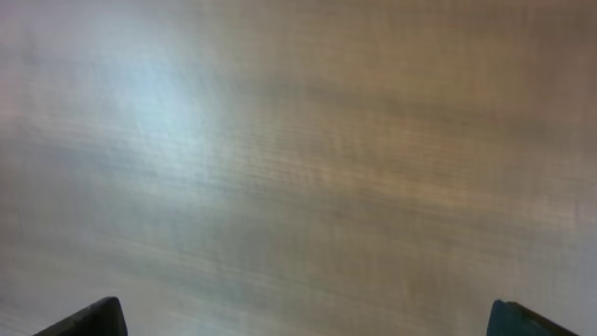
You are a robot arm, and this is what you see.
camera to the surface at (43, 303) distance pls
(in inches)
10.4 inches.

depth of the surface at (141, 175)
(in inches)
10.0 inches.

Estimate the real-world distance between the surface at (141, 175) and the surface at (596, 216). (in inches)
10.6 inches.

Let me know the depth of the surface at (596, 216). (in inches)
7.5 inches.

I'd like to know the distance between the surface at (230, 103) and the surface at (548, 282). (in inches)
8.2 inches.

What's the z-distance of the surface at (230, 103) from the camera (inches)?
9.6 inches.

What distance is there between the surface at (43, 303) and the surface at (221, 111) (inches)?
7.2 inches.

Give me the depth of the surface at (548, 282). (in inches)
7.6 inches.

